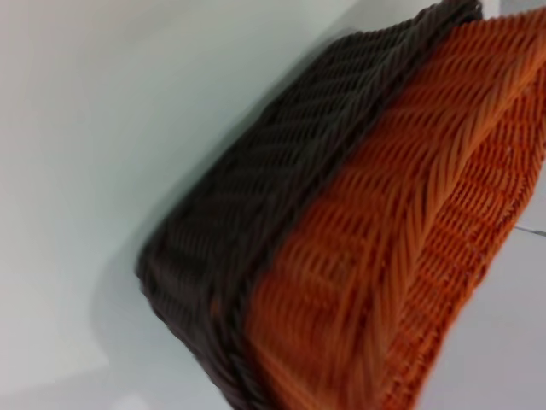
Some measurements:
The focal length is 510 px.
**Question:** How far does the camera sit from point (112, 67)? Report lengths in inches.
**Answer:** 9.6

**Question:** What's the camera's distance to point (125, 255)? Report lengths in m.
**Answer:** 0.281

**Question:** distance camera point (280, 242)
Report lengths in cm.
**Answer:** 23.1

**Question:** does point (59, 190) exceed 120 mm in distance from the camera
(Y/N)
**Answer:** Y

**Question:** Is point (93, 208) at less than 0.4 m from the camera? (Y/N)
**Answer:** Y

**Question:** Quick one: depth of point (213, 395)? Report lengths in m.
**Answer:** 0.381

